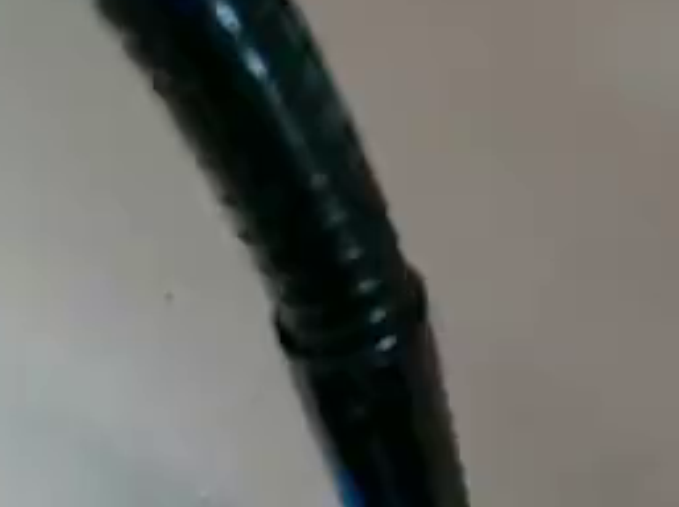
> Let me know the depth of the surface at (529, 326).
239 mm.
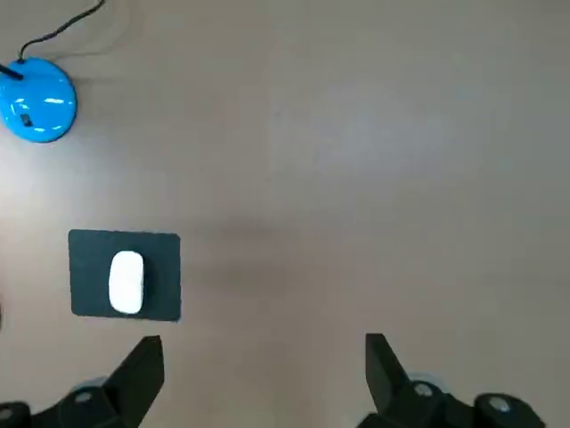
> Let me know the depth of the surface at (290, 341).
620 mm.
